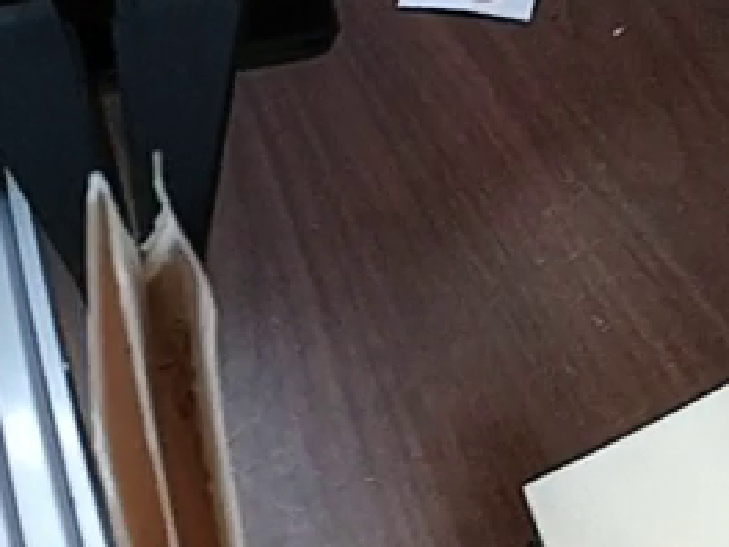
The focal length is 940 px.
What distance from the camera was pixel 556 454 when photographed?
0.335m

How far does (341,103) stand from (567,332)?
0.151 meters

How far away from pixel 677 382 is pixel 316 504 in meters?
0.141

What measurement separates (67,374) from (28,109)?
1.001 ft

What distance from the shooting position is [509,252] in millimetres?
370

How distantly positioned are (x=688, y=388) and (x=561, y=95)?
13.5 centimetres

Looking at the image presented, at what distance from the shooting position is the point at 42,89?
0.128m

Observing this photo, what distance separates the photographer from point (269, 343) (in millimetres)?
387

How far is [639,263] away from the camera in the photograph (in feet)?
1.153

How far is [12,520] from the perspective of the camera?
1.284ft

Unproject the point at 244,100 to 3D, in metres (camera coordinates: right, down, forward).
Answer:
(-0.057, -0.083, 0.441)

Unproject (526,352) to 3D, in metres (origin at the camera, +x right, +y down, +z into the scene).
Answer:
(0.061, 0.030, 0.353)

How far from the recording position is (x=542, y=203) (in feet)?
1.224

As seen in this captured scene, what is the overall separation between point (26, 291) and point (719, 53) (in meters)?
0.338

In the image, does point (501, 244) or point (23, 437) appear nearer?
point (501, 244)

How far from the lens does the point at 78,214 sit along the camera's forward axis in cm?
13.5

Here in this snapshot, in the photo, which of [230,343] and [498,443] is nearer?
[498,443]

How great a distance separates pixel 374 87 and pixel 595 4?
0.107 metres

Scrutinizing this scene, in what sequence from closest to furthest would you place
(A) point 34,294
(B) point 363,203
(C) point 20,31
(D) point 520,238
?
(C) point 20,31 < (D) point 520,238 < (B) point 363,203 < (A) point 34,294

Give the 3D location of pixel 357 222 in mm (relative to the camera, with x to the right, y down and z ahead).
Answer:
(-3, -22, 397)

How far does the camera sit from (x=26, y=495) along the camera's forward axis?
0.394m

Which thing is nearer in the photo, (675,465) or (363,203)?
(675,465)

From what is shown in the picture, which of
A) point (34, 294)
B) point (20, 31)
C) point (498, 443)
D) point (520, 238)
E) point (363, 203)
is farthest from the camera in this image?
point (34, 294)
